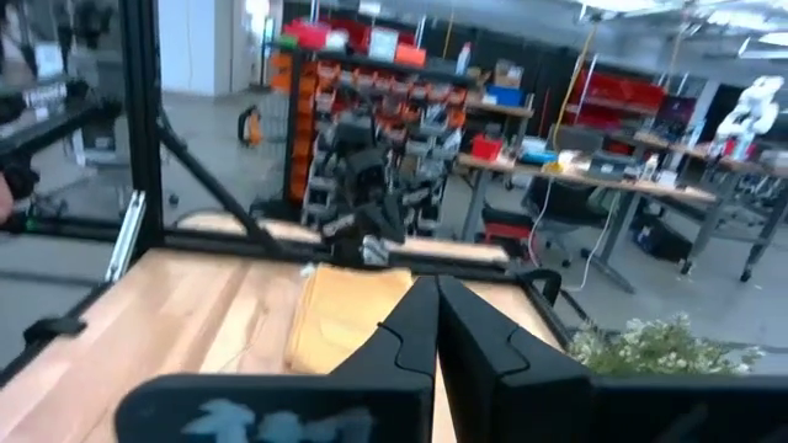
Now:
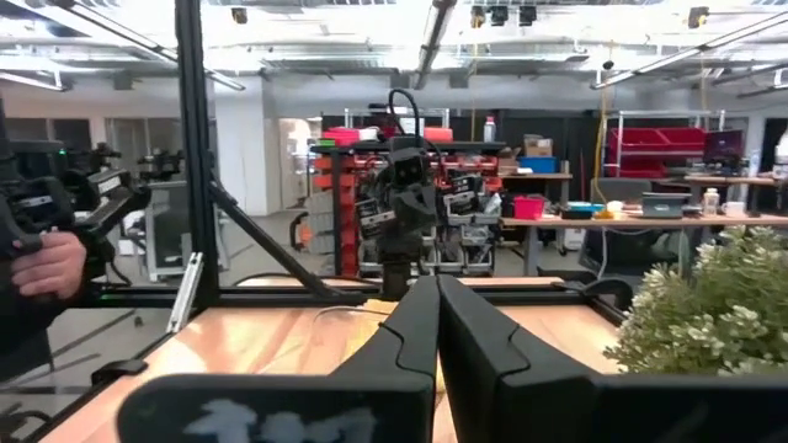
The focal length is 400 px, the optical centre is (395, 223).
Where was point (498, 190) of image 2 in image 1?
[460, 126]
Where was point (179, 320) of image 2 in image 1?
[119, 267]
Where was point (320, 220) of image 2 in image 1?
[273, 125]
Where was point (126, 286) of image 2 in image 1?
[53, 213]
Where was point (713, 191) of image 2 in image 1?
[654, 158]
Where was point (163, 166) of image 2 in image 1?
[88, 25]
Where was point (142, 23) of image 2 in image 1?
out of view
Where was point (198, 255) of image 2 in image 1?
[141, 195]
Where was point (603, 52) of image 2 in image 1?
out of view
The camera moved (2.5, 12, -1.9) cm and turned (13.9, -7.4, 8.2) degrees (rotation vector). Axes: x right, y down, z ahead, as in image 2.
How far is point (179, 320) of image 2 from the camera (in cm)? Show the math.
Match in image 1: (119, 267)
Lens distortion: small
Without the rotation = (119, 267) rotated by (-13.9, 7.4, -8.2) degrees = (190, 398)
Parallax in y = 398 − 320 = 78 px
Pixels from centre = 398 − 223 = 175 px
Depth = (focal length × move down − pixels from centre × move ahead) / parallax = (400 × 12 − 175 × (-1.9)) / 78 = (4800 − (-332.5)) / 78 = 5132.5 / 78 = 65.8 cm
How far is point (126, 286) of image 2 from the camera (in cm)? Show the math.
Match in image 1: (53, 213)
Lens distortion: small
Without the rotation = (53, 213) rotated by (-13.9, 7.4, -8.2) degrees = (132, 351)
Parallax in y = 351 − 286 = 65 px
Pixels from centre = 351 − 223 = 128 px
Depth = (focal length × move down − pixels from centre × move ahead) / parallax = (400 × 12 − 128 × (-1.9)) / 65 = (4800 − (-243.2)) / 65 = 5043.2 / 65 = 77.6 cm
